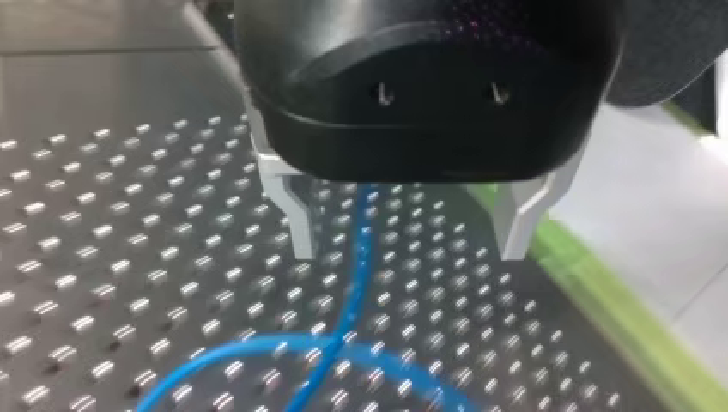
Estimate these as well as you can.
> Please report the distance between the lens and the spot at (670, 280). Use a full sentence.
In camera coordinates, the spot at (670, 280) has a depth of 35.8 centimetres.
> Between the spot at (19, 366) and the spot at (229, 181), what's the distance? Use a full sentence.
The segment joining the spot at (19, 366) and the spot at (229, 181) has a length of 12.5 centimetres.
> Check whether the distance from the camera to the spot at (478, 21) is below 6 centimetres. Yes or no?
No.
